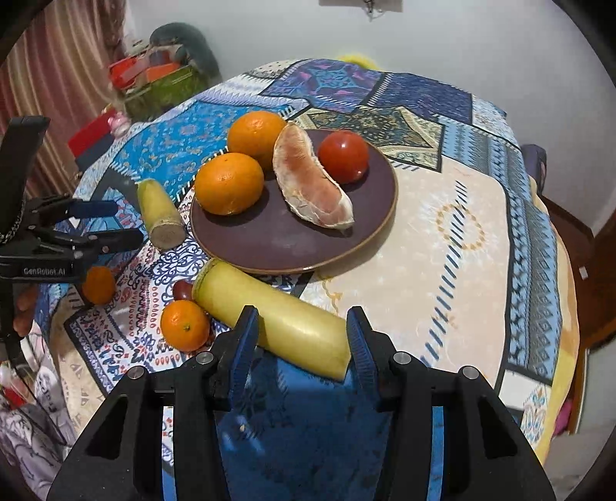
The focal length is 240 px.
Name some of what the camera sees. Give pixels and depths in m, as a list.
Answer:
- dark red fruit (182, 289): 0.158 m
- peeled pomelo segment (312, 185): 0.180 m
- tomato (343, 156): 0.187 m

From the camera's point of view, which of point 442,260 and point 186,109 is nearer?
point 442,260

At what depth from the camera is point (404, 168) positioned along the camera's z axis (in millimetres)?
238

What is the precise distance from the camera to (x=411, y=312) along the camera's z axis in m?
0.15

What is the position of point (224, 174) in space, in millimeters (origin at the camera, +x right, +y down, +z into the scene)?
(-62, -66, 179)

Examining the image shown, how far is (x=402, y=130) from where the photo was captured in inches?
12.20

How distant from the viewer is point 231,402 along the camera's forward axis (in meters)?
0.06

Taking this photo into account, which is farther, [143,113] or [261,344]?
[143,113]

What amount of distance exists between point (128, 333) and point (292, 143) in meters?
0.21

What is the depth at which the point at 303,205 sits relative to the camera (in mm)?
184

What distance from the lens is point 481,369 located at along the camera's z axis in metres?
0.12

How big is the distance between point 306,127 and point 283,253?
243 millimetres

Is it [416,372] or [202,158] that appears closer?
[416,372]

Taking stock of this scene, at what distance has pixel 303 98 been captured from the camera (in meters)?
0.37

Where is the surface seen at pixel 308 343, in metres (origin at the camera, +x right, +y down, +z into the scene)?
(0.004, 0.047, 0.120)

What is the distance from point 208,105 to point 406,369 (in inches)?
20.96

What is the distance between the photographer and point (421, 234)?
0.18 meters

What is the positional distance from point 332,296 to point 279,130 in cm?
15.7
